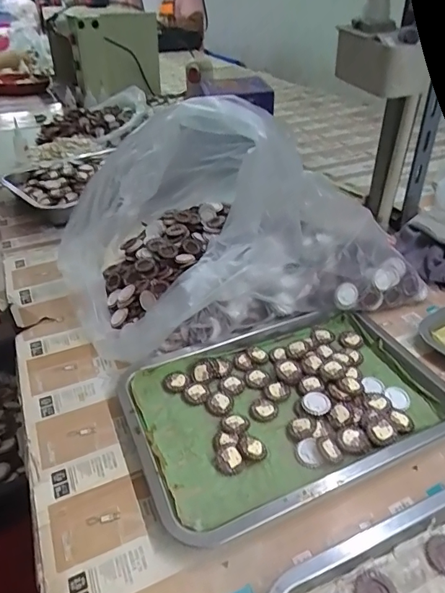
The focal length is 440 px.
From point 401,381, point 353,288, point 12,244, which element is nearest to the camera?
point 401,381

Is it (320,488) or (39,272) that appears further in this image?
(39,272)

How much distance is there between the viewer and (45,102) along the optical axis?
200.4 cm

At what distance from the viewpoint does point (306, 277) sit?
528 mm

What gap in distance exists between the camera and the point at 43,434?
439 millimetres

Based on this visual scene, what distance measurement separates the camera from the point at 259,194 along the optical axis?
1.602 feet

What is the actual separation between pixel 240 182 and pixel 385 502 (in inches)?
13.49

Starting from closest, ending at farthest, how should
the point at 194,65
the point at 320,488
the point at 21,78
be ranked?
the point at 320,488 → the point at 194,65 → the point at 21,78

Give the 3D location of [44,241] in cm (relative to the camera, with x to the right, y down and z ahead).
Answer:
(-29.8, -9.2, 73.7)

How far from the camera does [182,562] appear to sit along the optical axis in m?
0.339

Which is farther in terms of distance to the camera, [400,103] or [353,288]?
[400,103]

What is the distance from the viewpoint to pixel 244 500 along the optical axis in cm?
37.7

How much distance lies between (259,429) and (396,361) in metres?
0.184

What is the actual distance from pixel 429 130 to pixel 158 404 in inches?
22.36

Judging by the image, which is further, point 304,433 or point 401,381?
point 401,381

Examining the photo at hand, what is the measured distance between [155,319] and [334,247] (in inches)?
9.31

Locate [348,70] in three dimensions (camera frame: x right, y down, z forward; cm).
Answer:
(18.5, -33.3, 65.0)

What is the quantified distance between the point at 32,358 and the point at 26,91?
1.956 metres

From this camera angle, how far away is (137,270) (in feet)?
1.959

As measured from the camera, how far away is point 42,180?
0.847 meters

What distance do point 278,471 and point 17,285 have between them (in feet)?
1.455

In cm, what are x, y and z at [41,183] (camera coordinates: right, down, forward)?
(-34.8, -21.7, 84.6)

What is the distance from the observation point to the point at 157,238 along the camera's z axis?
64.7 centimetres
